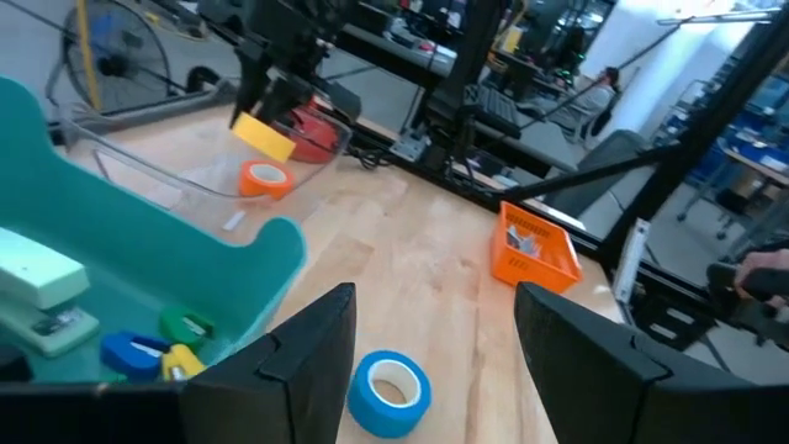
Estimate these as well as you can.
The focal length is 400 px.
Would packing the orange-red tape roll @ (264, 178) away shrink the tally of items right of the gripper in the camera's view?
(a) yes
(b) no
b
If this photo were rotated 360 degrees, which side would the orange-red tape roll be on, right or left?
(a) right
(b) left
b
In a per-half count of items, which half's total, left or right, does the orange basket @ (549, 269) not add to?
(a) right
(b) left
b
